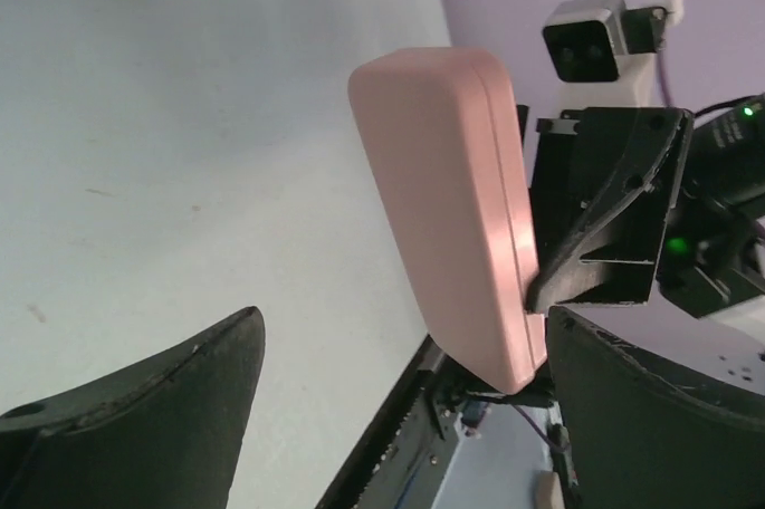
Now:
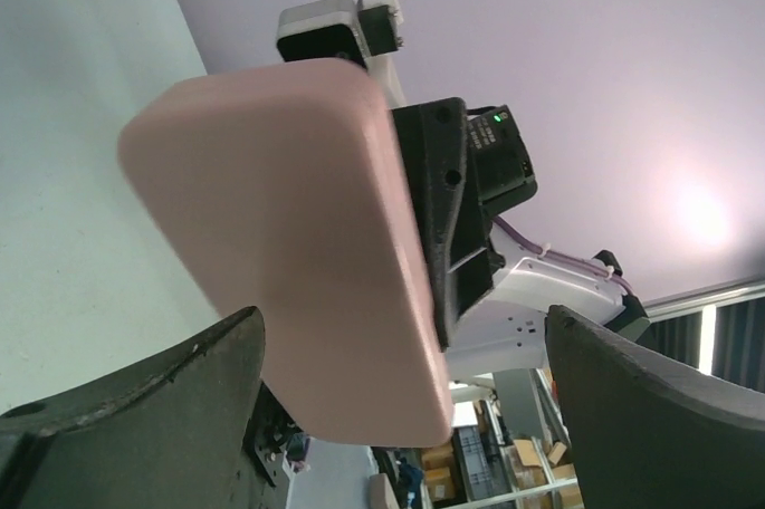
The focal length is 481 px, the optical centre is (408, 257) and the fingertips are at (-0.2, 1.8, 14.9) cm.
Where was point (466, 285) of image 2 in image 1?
[618, 284]
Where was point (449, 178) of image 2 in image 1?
[631, 181]
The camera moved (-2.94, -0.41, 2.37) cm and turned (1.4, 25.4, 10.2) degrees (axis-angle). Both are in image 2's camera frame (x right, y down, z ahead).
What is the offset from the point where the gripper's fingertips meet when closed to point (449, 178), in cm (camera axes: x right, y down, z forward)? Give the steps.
Same point in image 1: (631, 181)
Lens distortion: small
Corrected for the turn = (631, 181) rotated by (-1.4, -25.4, -10.2) degrees = (390, 183)
Disparity in x = 390 − 449 = -59 px
Pixels from centre = 390 − 408 = -18 px
Depth = (focal length × move right − pixels from centre × move ahead) / disparity = (481 × (-2.94) − (-18) × 2.37) / (-59) = (-1414.14 − (-42.66)) / (-59) = -1371.48 / (-59) = 23.2 cm
Right of the camera = (x − centre x) × depth / focal length = (449 − 408) × 23.2 / 481 = 2.0 cm
Down from the camera = (y − centre y) × depth / focal length = (178 − 257) × 23.2 / 481 = -3.8 cm
From the fingertips = (right, down, depth) − fingertips = (2.0, -3.8, 23.2) − (-0.2, 1.8, 14.9) = (2.2, -5.6, 8.3) cm
Between the fingers? no
